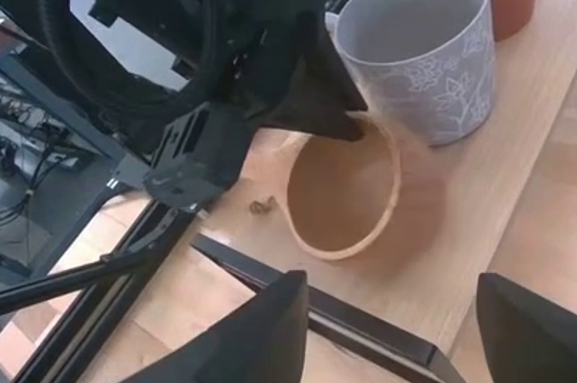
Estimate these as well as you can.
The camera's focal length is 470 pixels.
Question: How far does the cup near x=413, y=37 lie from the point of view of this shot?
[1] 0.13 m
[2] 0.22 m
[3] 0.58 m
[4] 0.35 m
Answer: 4

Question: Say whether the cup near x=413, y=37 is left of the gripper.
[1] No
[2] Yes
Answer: 1

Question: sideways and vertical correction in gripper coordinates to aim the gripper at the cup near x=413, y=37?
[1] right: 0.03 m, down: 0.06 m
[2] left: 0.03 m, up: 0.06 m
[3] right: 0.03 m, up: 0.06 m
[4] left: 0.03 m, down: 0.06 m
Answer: 3

